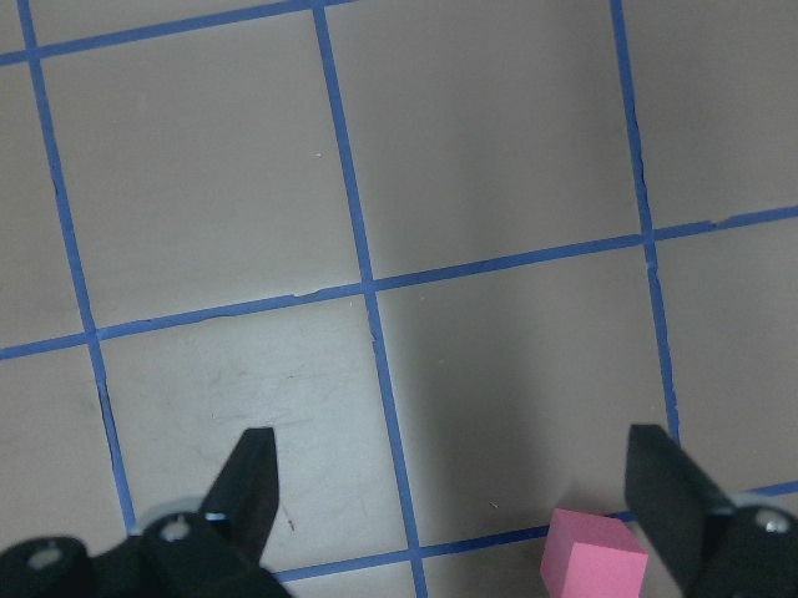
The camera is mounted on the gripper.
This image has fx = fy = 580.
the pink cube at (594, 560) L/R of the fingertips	Right.
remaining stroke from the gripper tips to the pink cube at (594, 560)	25.2 centimeters.
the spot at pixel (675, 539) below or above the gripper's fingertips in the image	Below.
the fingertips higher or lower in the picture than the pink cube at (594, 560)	Higher.
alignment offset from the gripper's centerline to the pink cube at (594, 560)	Right 12.5 centimeters and down 22.0 centimeters.
